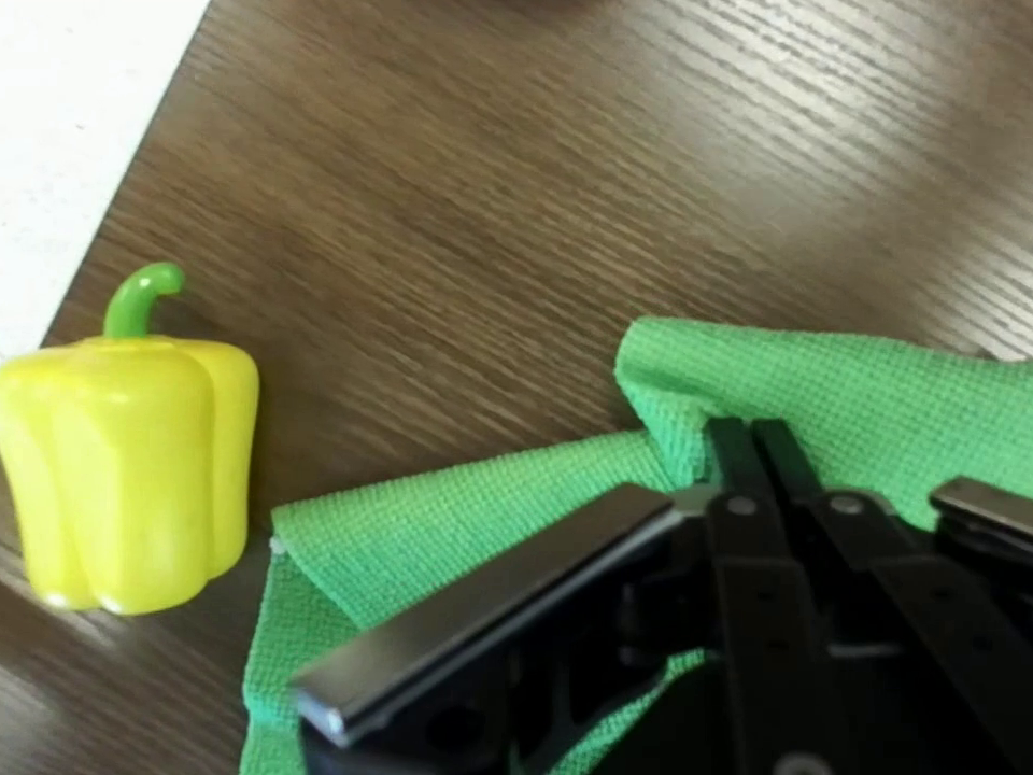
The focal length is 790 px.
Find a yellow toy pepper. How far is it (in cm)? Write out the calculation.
Pixel: (130, 474)
Edge pixels: (104, 317), (173, 607)
Apparent span = √((173 - 104)² + (607 - 317)²) = 298 px
Actual span ≈ 6.5 cm
Distance from the camera = focal length · actual span / apparent span = 790 · 6.5 / 298 = 17.2 cm
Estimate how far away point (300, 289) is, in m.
0.193
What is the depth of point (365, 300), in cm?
19.2
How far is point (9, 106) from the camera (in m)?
0.195
